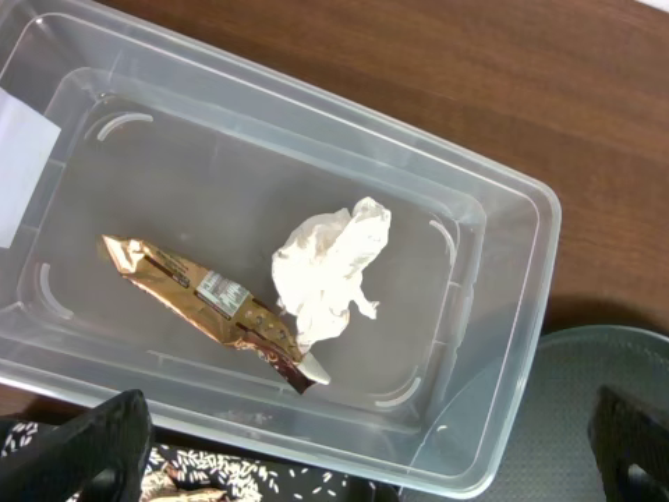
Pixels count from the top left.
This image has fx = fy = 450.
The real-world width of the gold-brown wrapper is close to 3.7 cm.
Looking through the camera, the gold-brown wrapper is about 29.6 cm away.
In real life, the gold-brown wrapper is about 14.2 cm long.
